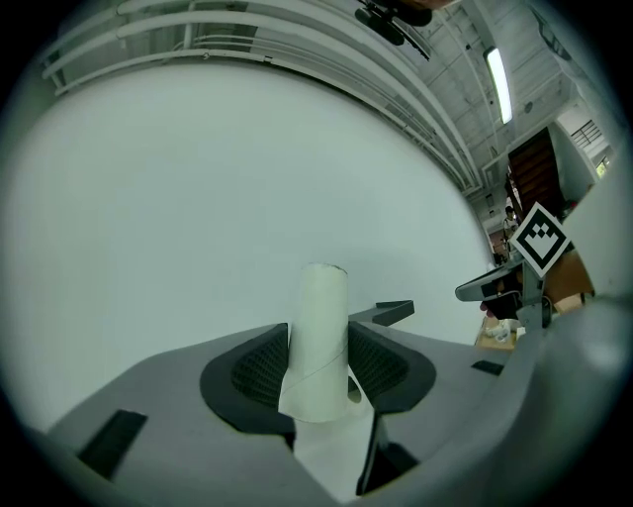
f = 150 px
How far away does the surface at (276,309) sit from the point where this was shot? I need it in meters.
0.227 m.
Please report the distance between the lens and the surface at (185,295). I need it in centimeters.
17.7 cm.
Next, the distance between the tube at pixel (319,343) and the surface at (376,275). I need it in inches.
11.1 in.
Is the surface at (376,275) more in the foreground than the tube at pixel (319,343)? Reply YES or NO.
NO.
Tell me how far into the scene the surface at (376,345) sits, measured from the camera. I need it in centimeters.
7.8 cm.
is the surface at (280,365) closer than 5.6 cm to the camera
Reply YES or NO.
NO.
